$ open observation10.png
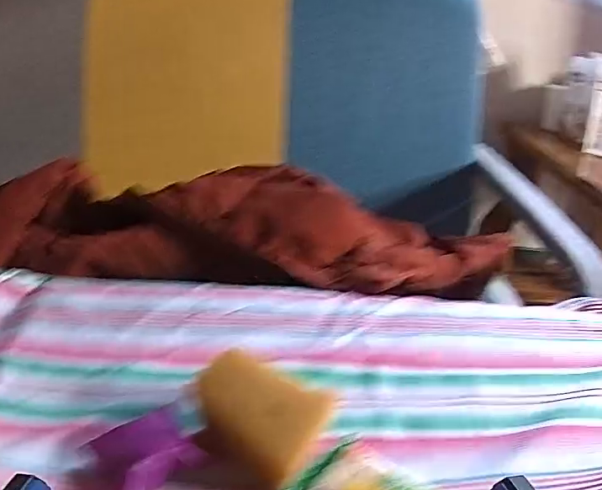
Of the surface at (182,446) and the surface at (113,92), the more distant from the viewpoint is the surface at (113,92).
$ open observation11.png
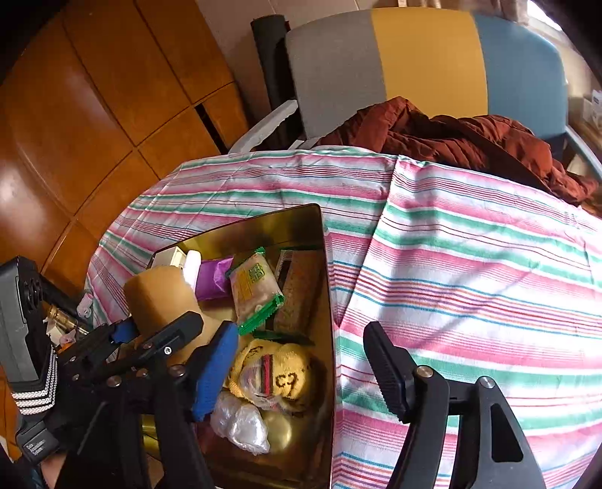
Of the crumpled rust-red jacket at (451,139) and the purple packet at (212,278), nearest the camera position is the purple packet.
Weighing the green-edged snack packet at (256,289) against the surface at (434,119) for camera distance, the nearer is the green-edged snack packet at (256,289).
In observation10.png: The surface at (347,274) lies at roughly 54 cm from the camera.
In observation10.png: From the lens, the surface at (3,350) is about 35 cm away.
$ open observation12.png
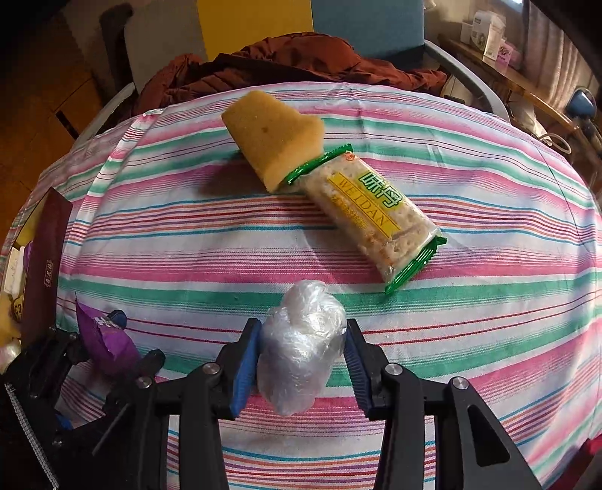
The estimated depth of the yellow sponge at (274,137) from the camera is 14 cm.
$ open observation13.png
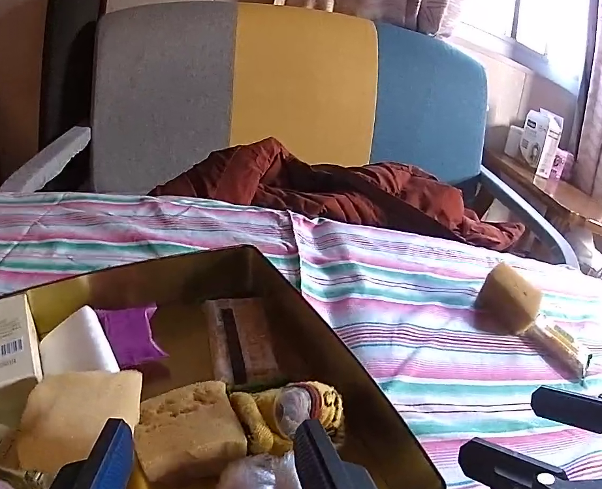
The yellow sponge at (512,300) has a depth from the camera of 43 cm.
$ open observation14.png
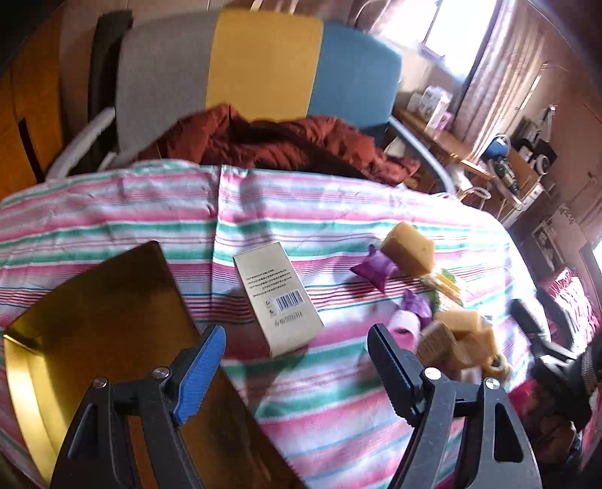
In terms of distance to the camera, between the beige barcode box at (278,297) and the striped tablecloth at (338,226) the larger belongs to the striped tablecloth.
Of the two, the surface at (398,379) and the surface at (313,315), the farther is the surface at (313,315).
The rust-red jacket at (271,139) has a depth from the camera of 45 cm.
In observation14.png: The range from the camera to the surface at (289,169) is 47 cm.
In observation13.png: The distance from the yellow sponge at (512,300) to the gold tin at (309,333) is 28 cm.
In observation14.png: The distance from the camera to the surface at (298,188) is 37 cm.
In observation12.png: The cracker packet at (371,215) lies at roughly 14 cm from the camera.
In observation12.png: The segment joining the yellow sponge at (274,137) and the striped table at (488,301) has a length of 19 cm.
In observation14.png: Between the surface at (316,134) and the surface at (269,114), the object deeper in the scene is the surface at (269,114).
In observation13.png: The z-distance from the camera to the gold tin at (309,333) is 31 cm.
